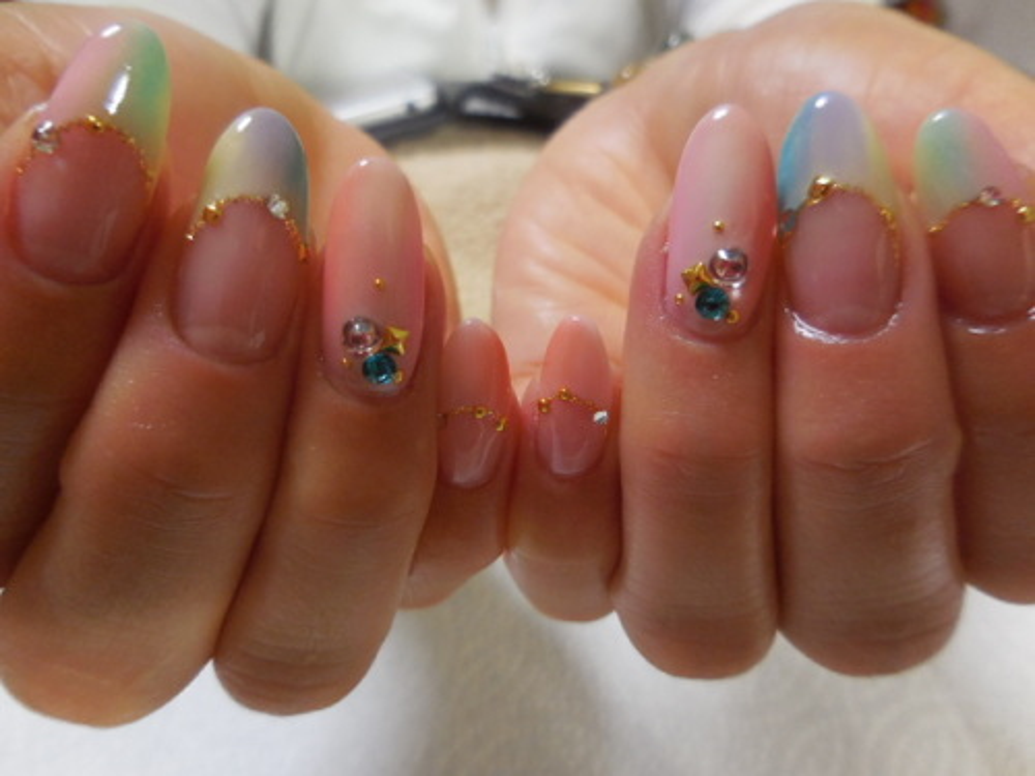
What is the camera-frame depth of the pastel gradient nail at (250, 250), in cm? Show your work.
Edge pixels: (271, 108), (222, 360)
True size parallel to the image plane ≈ 2.7 cm
Apparent size = √((271 − 222)² + (360 − 108)²) = 257 px
Focal length ≈ 750 px
Distance from the camera = focal length × true size ÷ apparent size = 750 × 2.7 ÷ 257 = 7.9 cm
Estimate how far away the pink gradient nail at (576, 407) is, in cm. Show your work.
Edge pixels: (596, 330), (547, 469)
True size parallel to the image plane ≈ 1.8 cm
Apparent size = √((596 − 547)² + (469 − 330)²) = 147 px
Distance from the camera = focal length × true size ÷ apparent size = 750 × 1.8 ÷ 147 = 9.2 cm
